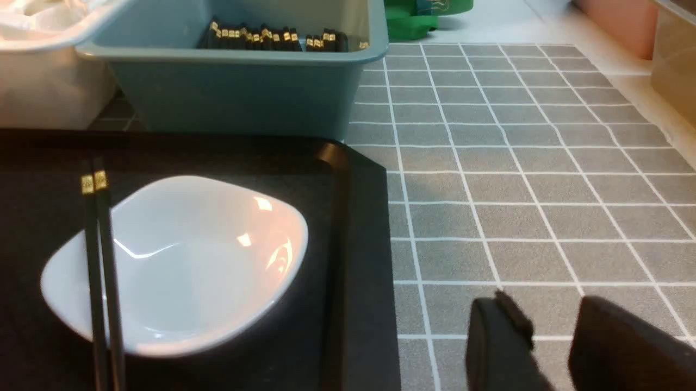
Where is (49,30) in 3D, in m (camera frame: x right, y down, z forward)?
(-0.230, -0.130, 0.369)

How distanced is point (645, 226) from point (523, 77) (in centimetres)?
24.4

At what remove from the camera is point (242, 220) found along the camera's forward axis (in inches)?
12.73

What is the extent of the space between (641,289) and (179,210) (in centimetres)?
30.4

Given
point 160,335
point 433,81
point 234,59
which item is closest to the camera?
point 160,335

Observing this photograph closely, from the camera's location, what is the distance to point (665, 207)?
0.380 meters

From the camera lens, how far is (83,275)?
267 millimetres

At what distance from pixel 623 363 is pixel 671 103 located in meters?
0.515

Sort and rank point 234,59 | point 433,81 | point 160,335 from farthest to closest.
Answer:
point 433,81
point 234,59
point 160,335

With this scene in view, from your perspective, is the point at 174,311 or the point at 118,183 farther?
the point at 118,183

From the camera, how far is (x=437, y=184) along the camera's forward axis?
396 mm

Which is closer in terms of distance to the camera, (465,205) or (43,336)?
(43,336)

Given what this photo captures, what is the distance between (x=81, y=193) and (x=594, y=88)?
502mm

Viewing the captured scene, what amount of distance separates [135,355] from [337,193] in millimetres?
181

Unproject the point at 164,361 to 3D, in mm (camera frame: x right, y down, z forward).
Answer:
(-101, 83, 260)

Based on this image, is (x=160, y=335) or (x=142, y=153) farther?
(x=142, y=153)

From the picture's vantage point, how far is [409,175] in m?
0.405

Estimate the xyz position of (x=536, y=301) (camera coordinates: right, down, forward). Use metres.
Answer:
(0.110, 0.060, 0.307)

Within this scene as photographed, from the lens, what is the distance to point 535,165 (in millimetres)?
420

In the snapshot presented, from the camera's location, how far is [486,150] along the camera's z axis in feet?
1.431

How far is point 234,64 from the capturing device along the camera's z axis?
356mm

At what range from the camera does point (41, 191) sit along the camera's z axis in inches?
14.44

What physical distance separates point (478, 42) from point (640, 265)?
0.383 m
